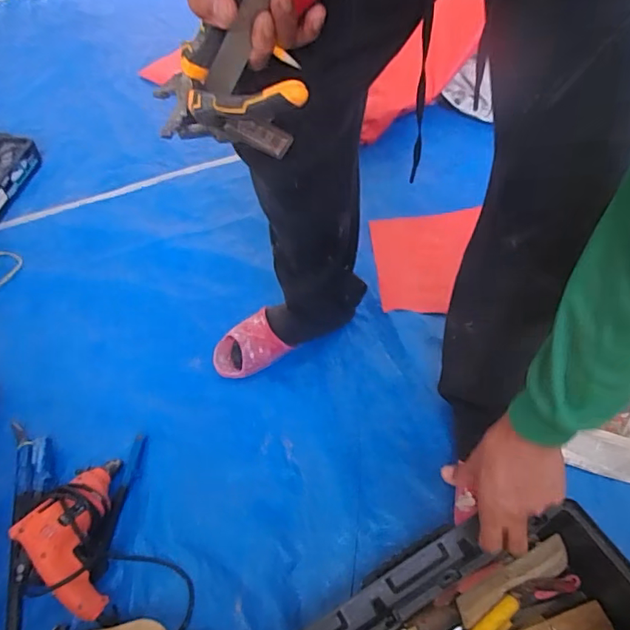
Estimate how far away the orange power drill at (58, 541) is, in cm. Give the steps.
Endpoints: (107, 463), (94, 622)
Actual size ≈ 24.8 cm
Apparent size = sqrt((107 - 94)^2 + (622 - 463)^2) = 160 px
Focal length ≈ 480 px
Depth = focal length * actual size / apparent size = 480 * 24.8 / 160 = 74.4 cm
